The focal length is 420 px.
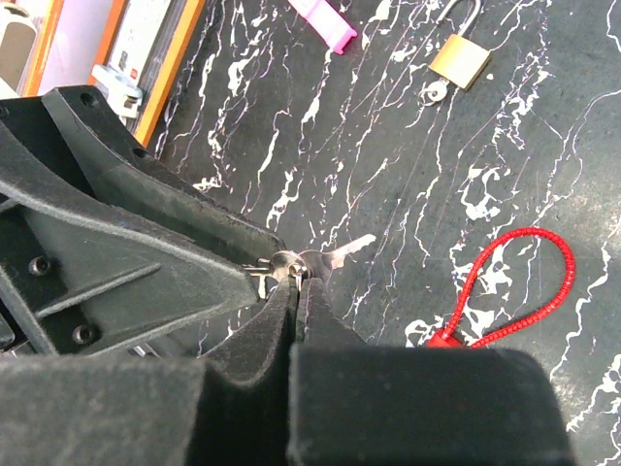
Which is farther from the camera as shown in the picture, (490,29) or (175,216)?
(490,29)

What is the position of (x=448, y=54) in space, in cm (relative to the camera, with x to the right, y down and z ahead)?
(10.9, -13.9, 32.6)

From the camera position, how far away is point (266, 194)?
45.2 centimetres

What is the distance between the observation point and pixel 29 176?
14.1 cm

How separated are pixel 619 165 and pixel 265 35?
1.182 ft

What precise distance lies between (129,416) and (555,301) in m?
0.304

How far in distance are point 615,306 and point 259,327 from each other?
273mm

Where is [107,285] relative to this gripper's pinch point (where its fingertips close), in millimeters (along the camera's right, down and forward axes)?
(-69, 0, 1)

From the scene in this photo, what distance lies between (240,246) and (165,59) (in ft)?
1.483

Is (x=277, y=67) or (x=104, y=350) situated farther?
(x=277, y=67)

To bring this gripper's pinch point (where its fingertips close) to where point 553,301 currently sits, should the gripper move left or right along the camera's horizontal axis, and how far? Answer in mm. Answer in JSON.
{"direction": "right", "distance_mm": 167}

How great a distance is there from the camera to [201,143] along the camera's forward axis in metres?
0.519

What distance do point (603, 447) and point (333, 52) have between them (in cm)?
38.4

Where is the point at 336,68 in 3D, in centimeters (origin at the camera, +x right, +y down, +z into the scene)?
(2.5, -15.8, 40.4)

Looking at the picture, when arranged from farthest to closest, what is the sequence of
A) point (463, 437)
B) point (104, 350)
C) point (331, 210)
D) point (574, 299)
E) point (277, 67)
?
1. point (277, 67)
2. point (331, 210)
3. point (574, 299)
4. point (104, 350)
5. point (463, 437)

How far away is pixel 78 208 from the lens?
0.463ft

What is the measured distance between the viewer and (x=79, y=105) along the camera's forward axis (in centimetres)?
17.4

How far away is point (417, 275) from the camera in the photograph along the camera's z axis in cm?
34.8

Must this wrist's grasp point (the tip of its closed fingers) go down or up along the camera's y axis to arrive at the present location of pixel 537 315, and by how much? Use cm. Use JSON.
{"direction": "down", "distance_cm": 3.7}

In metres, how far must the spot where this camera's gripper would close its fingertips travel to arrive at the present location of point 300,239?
0.275

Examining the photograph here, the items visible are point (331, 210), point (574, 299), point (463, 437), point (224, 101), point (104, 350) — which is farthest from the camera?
point (224, 101)

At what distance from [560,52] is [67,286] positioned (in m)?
0.332

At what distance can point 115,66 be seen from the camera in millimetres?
603

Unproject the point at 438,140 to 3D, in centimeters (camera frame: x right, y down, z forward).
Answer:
(10.5, -7.6, 34.2)

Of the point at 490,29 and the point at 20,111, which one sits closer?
the point at 20,111

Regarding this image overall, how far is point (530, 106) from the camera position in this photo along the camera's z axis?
30.1cm

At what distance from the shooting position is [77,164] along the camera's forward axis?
17.1 cm
